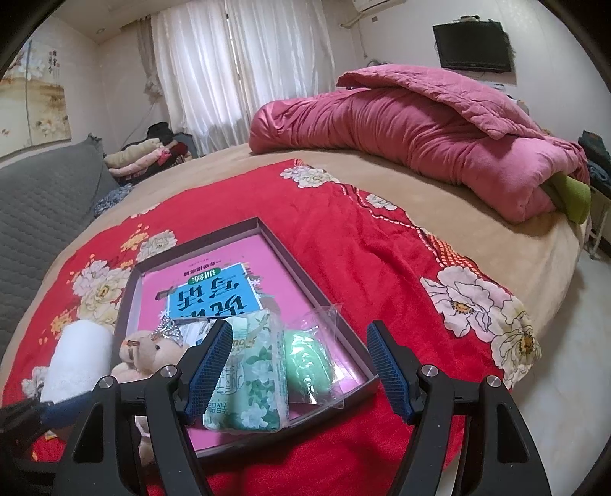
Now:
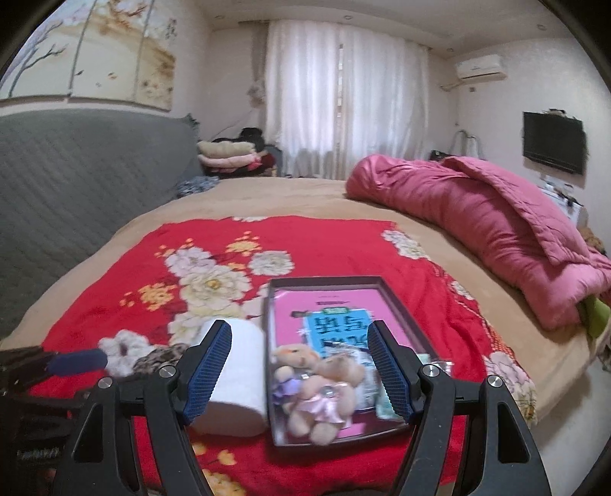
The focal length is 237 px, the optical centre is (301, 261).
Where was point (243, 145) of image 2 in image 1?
[147, 143]
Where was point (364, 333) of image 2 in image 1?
[232, 295]
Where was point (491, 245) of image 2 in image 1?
[411, 144]
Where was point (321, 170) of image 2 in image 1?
[236, 140]
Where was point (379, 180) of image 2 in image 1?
[278, 124]
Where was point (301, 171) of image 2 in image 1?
[217, 147]
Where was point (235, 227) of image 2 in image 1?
[131, 225]
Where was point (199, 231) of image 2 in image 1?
[101, 243]
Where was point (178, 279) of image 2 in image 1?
[80, 298]
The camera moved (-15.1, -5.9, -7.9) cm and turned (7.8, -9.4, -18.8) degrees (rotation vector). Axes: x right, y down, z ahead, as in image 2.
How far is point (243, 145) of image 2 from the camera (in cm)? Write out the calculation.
Match in image 1: (147, 143)
Lens distortion: too large to triangulate
Depth ≈ 183.3 cm
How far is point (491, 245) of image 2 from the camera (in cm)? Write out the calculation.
Match in image 1: (411, 144)
Lens distortion: too large to triangulate
Depth ≈ 53.2 cm
